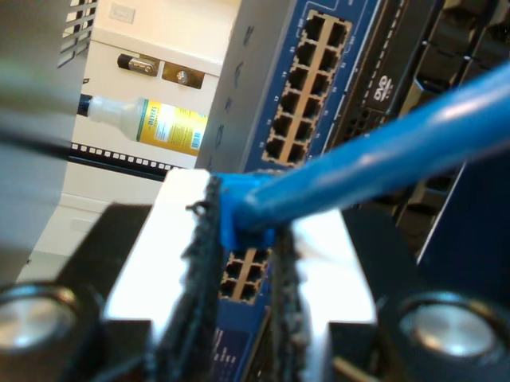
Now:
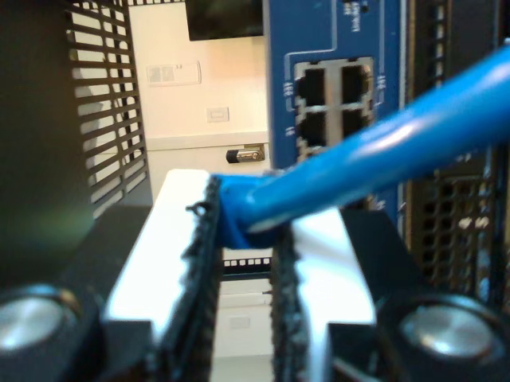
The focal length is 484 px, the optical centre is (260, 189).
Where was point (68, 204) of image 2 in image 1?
[45, 47]
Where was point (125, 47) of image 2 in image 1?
out of view
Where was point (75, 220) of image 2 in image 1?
[44, 64]
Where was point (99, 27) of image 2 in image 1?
out of view
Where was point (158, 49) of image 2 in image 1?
out of view
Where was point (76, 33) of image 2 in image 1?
out of view
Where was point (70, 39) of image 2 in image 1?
out of view
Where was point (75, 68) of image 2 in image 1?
out of view
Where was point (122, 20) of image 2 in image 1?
out of view
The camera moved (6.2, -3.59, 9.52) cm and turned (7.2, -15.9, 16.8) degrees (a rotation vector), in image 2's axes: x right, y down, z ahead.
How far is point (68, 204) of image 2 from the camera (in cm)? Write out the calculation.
Same point in image 1: (45, 47)
Lens distortion: small
With the camera's turn undone = (45, 47) rotated by (-7.2, 15.9, -16.8) degrees = (173, 162)
Parallax in x = 173 - 68 = 105 px
Pixels from centre = 173 - 260 = -87 px
Depth = (focal length × move right - pixels from centre × move ahead) / parallax = (484 × 6.2 - (-87) × 9.52) / 105 = (3000.8 - (-828.24)) / 105 = 3829.04 / 105 = 36.5 cm
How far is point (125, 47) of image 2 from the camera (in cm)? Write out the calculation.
Same point in image 1: out of view, so can't triangulate
Estimated depth ≈ 52.7 cm
